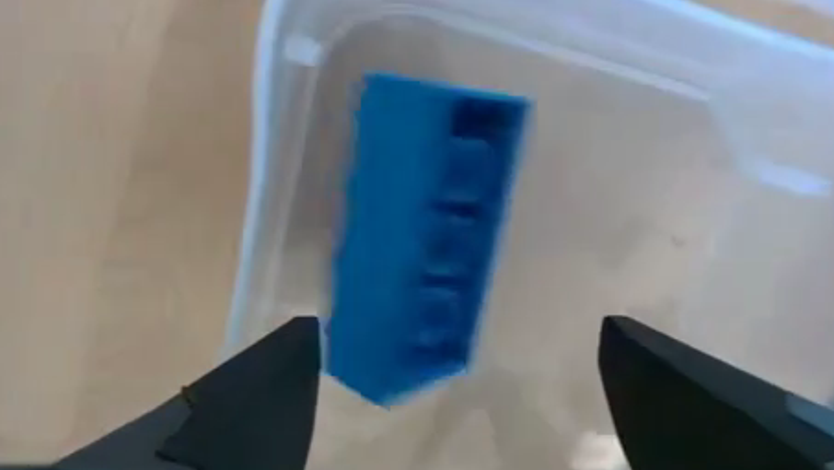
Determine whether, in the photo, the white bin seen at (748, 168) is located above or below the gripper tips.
above

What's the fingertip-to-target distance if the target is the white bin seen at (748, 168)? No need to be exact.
121 mm

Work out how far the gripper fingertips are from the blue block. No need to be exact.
44 mm

